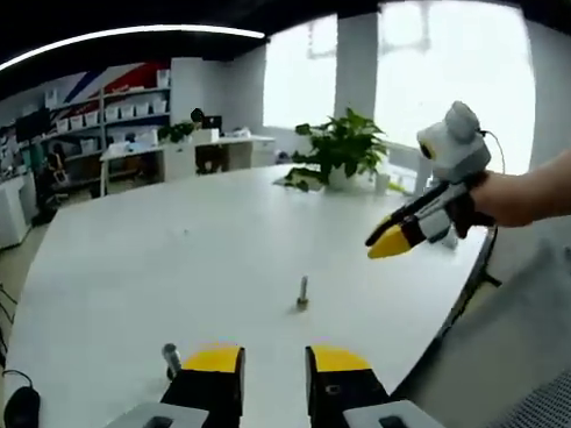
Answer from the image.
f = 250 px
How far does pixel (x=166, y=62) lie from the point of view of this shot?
Close to 168.4 inches.
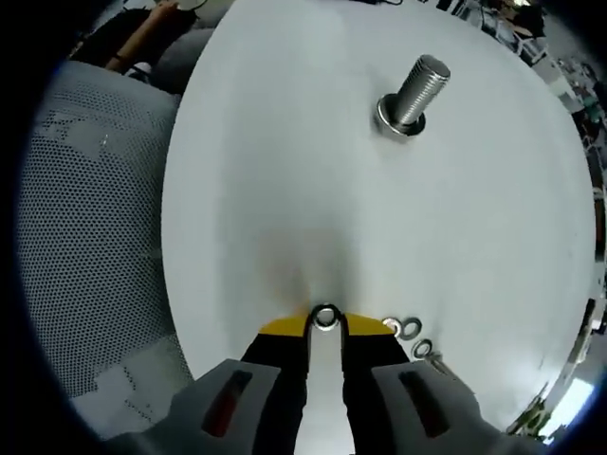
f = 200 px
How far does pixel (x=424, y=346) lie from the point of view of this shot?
Close to 4.9 inches.
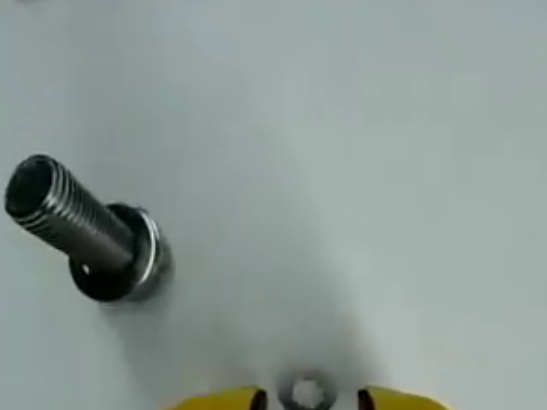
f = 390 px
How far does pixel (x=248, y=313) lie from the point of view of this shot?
Close to 5.3 inches.
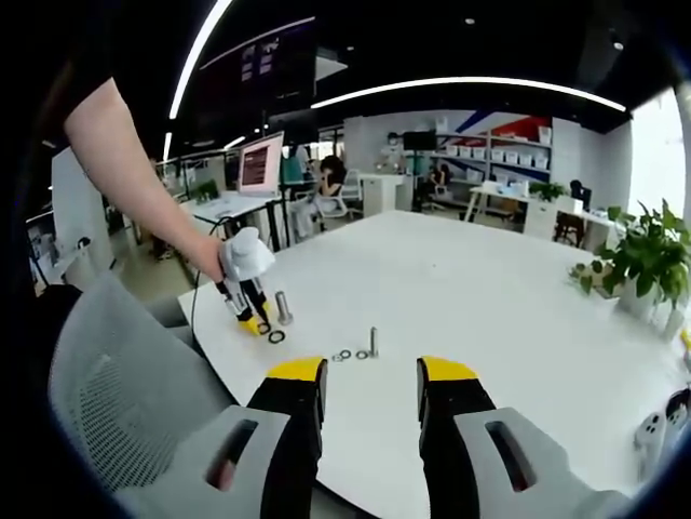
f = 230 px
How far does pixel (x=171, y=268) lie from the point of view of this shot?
Close to 92.9 inches.
